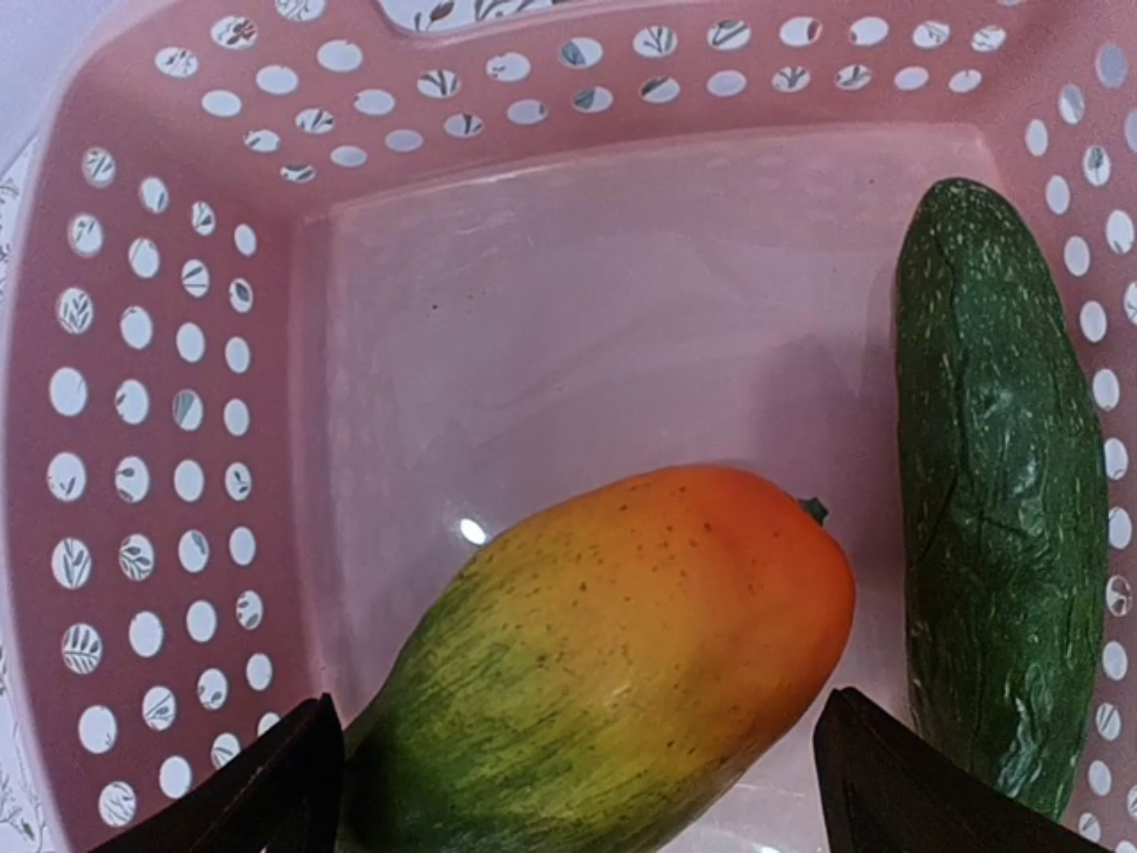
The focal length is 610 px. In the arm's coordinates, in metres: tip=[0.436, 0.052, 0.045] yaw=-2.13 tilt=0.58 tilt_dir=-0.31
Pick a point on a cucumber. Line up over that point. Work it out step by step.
Cucumber: pixel (1001, 434)
Going straight down, the gripper lands at: (579, 733)
Gap right in the image ~ 0.073 m
Gap up in the image ~ 0.047 m
Image right, in the arm's axes = (cos(yaw), sin(yaw)) = (cos(-2.13), sin(-2.13)) = (-0.531, -0.848)
Image up, in the arm's axes = (-sin(yaw), cos(yaw)) = (0.848, -0.531)
Move = gap right * image right + gap up * image up = 0.073 * (-0.531, -0.848) + 0.047 * (0.848, -0.531) = (0.001, -0.087) m
Target = tip + move = (0.436, 0.052) + (0.001, -0.087) = (0.437, -0.035) m
Length of the move = sqrt(0.001**2 + (-0.087)**2) = 0.087 m
Lined up already (within 0.02 m)? 0.087 >= 0.02, so no
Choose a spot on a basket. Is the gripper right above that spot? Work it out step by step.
Basket: pixel (368, 288)
Going straight down, the gripper lands at: (579, 733)
Gap right in the image ~ -0.057 m
Gap up in the image ~ 0.093 m
Image right, in the arm's axes = (cos(yaw), sin(yaw)) = (cos(-2.13), sin(-2.13)) = (-0.531, -0.848)
Image up, in the arm's axes = (-sin(yaw), cos(yaw)) = (0.848, -0.531)
Move = gap right * image right + gap up * image up = -0.057 * (-0.531, -0.848) + 0.093 * (0.848, -0.531) = (0.109, -0.001) m
Target = tip + move = (0.436, 0.052) + (0.109, -0.001) = (0.545, 0.051) m
Length of the move = sqrt(0.109**2 + (-0.001)**2) = 0.109 m
Lined up (within 0.02 m)? 0.109 >= 0.02, so no
